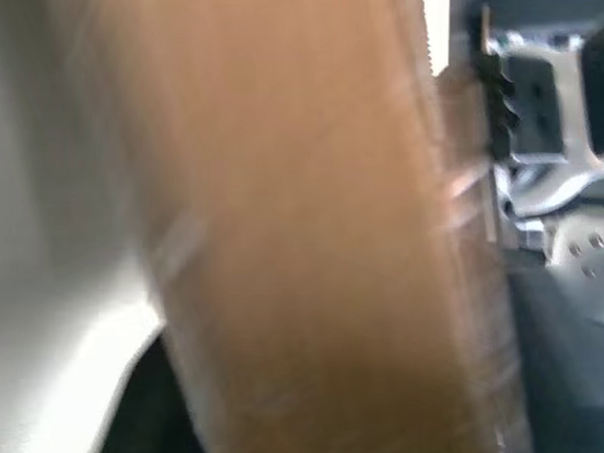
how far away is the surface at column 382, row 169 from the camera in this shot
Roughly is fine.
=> The depth is 7 cm.
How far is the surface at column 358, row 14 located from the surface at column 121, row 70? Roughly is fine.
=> It comes to 3 cm.
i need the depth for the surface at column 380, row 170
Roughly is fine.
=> About 7 cm from the camera.
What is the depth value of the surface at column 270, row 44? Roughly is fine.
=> Depth: 7 cm.
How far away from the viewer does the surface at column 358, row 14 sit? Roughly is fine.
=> It's about 7 cm away.
